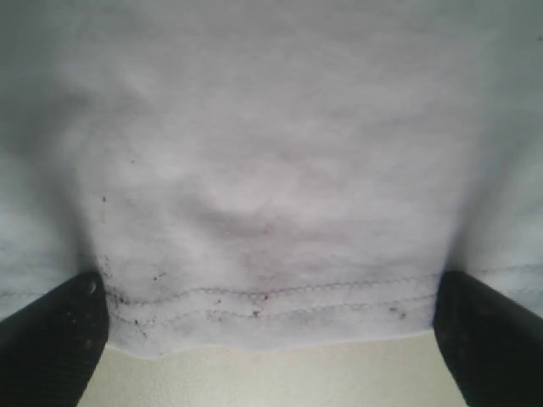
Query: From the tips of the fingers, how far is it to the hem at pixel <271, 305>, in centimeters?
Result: 0.3 centimeters
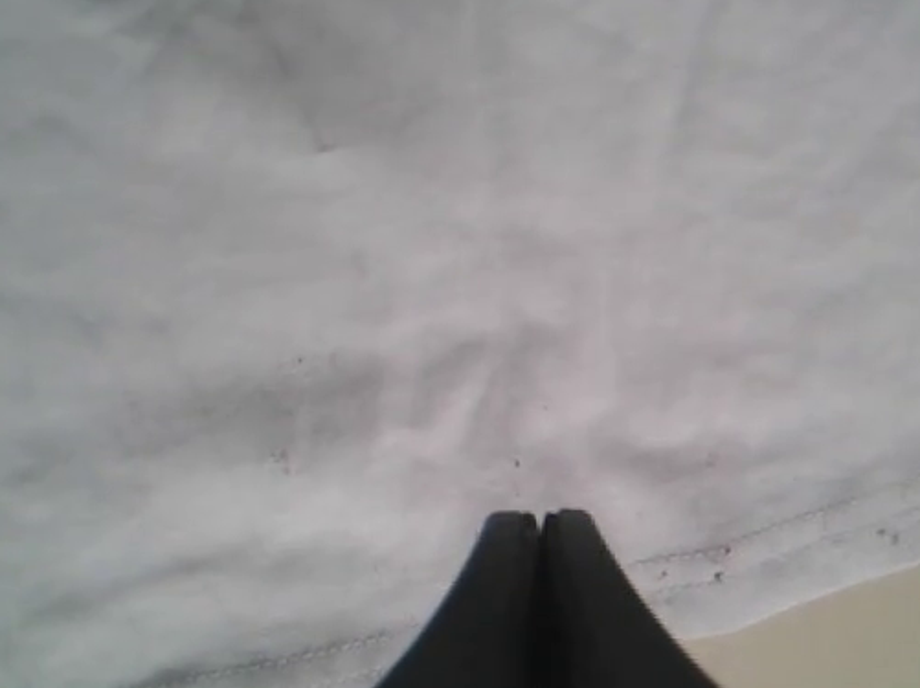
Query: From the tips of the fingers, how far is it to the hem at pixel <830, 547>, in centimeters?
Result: 10.8 centimeters
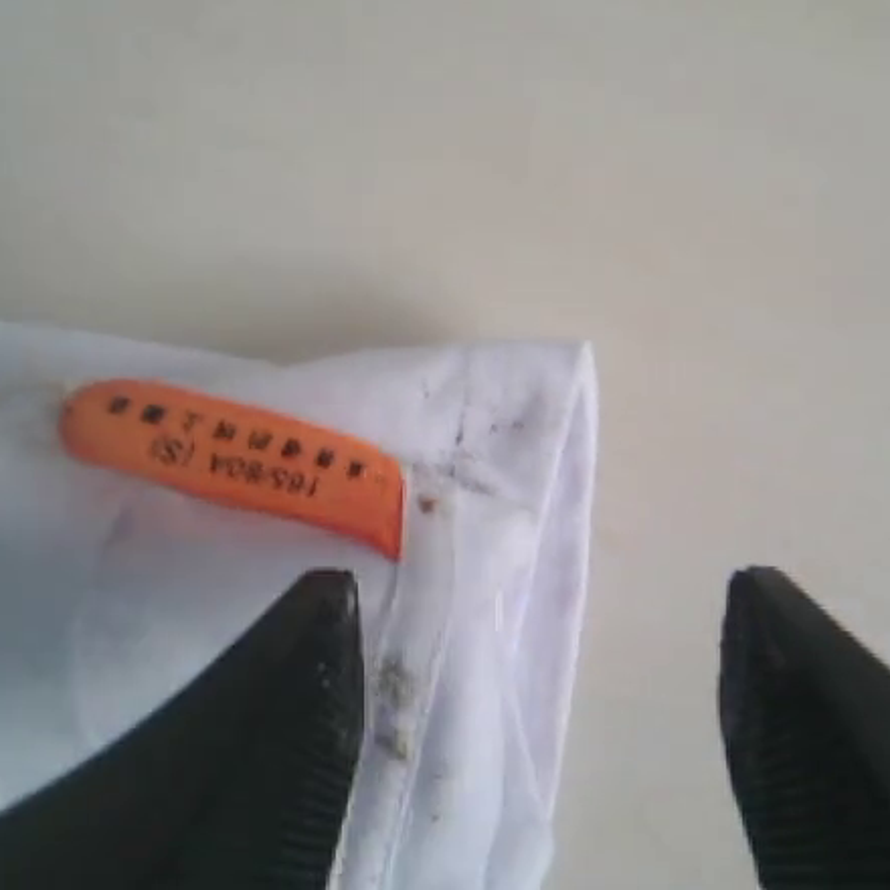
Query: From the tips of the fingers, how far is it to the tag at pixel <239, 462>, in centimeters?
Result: 6.1 centimeters
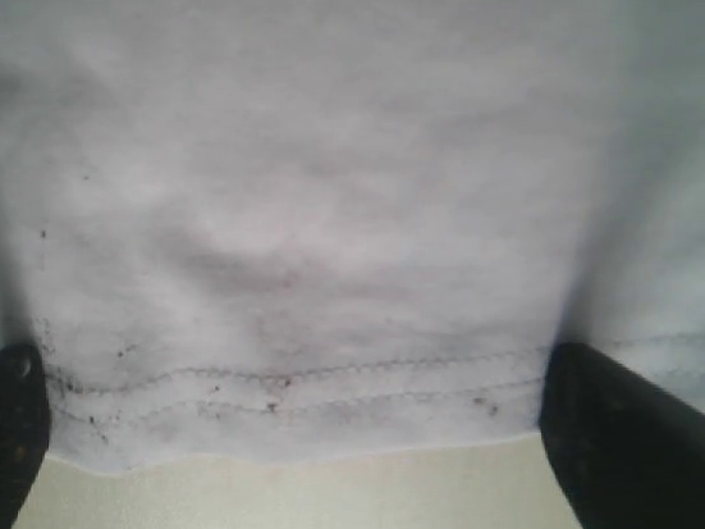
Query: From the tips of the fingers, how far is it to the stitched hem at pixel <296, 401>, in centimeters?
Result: 0.4 centimeters
